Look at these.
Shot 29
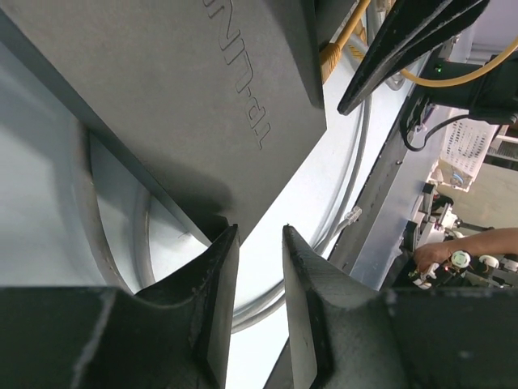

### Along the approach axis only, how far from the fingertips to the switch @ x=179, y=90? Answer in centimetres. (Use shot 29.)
1.3 centimetres

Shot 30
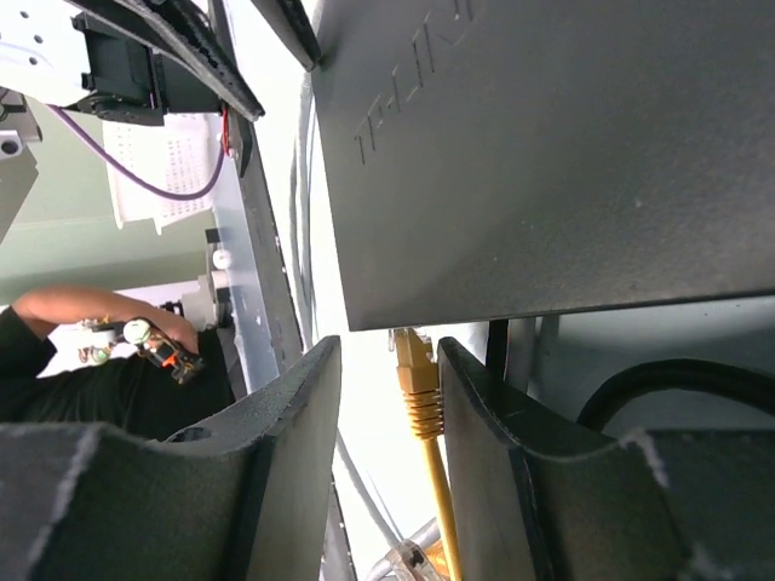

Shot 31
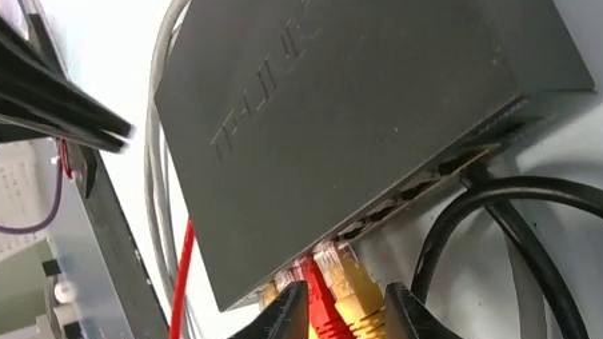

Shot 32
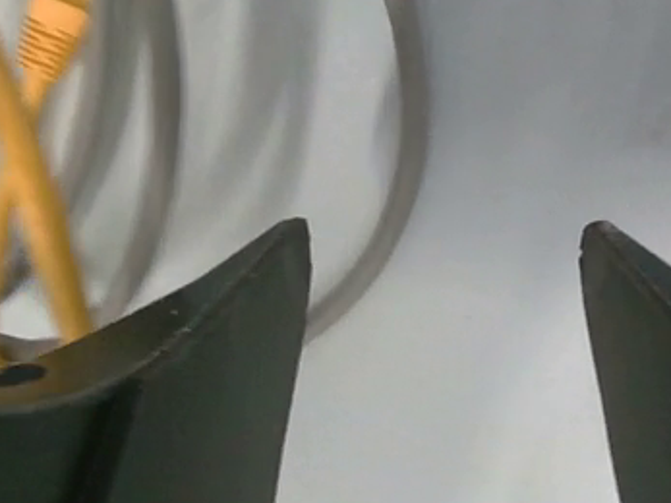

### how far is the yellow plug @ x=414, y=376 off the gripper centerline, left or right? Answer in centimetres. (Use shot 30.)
right 0.7 centimetres

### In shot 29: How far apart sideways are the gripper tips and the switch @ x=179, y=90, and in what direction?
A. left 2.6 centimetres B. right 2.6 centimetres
A.

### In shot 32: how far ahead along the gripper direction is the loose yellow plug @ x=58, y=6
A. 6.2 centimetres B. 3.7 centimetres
A.

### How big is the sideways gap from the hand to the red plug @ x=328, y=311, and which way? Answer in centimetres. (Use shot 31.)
left 0.5 centimetres

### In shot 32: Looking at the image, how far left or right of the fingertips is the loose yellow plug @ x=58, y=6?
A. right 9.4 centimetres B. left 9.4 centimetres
B.

